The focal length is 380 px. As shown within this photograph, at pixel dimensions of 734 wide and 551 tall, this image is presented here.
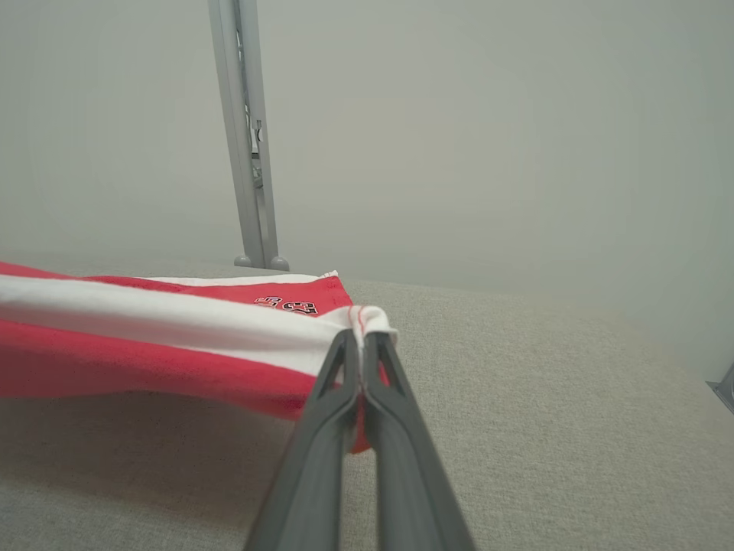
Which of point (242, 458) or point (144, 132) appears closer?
point (242, 458)

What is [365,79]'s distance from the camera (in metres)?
0.634

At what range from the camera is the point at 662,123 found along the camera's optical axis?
0.586m

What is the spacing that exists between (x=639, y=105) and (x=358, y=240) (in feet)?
1.633

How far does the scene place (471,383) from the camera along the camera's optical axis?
288 millimetres

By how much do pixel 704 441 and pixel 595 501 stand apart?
4.75 inches

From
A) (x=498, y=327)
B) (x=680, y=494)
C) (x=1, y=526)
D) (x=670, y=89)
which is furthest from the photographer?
(x=670, y=89)

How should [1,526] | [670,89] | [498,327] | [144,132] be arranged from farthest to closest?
[144,132] > [670,89] > [498,327] > [1,526]

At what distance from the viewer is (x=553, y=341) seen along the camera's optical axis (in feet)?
1.163

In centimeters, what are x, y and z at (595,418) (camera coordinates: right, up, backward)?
(16.6, -10.3, -26.7)

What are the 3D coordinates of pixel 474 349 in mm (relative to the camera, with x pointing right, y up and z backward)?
(95, -65, -330)

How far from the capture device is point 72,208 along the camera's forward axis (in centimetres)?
80.9

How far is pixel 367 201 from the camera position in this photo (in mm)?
721

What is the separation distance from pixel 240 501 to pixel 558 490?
18.2 cm

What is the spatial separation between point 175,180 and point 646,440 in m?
0.815

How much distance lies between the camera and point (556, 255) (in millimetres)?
702

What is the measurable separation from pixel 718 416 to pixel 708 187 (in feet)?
1.607

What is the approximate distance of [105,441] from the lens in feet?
0.707

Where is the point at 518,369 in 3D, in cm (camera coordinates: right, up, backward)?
(12.6, -7.8, -31.0)

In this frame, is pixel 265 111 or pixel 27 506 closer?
pixel 27 506

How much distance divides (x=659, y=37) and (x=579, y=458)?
611 millimetres

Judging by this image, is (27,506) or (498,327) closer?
(27,506)

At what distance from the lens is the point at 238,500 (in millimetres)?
190
